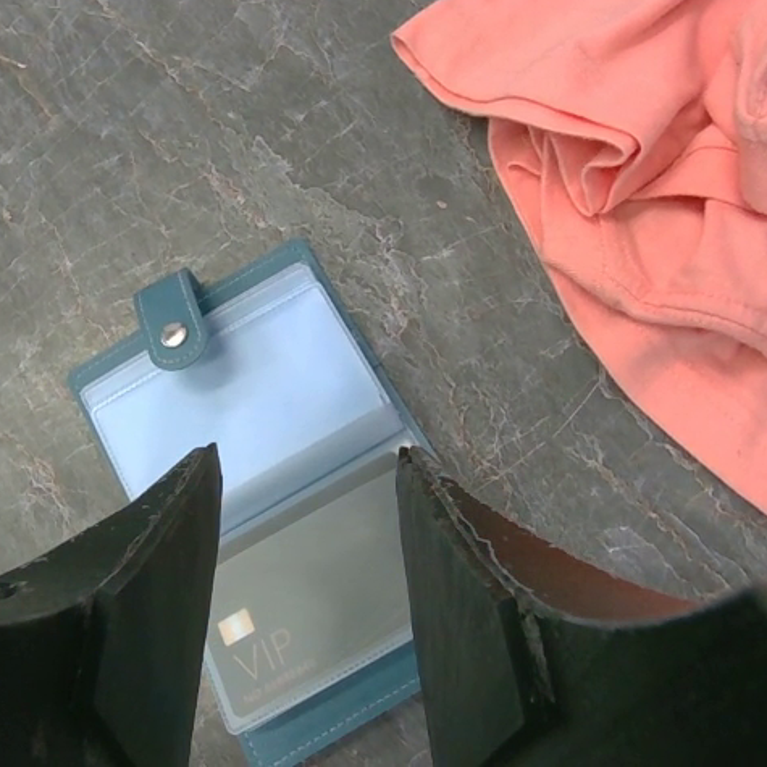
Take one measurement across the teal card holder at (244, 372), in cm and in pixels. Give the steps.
True size ≈ 16.2 cm
Edge pixels: (183, 270), (385, 710)
Size in pixels = sqrt((385 - 183)^2 + (710 - 270)^2) = 484 px
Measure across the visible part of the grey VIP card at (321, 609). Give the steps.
True size ≈ 5.4 cm
Edge pixels: (271, 524), (356, 669)
Size in pixels = sqrt((356 - 271)^2 + (669 - 524)^2) = 168 px
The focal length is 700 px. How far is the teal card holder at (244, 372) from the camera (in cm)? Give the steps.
Depth = focal length * true size / size in pixels = 700 * 16.2 / 484 = 23.4 cm
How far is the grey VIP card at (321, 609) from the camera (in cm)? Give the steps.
Depth = focal length * true size / size in pixels = 700 * 5.4 / 168 = 22.5 cm
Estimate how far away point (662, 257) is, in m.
0.24
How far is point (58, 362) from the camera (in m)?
0.27
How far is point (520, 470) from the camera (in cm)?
24.7
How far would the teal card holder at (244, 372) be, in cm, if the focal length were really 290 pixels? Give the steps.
Depth = focal length * true size / size in pixels = 290 * 16.2 / 484 = 9.7 cm
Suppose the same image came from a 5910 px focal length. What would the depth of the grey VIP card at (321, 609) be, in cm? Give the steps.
Depth = focal length * true size / size in pixels = 5910 * 5.4 / 168 = 190.0 cm
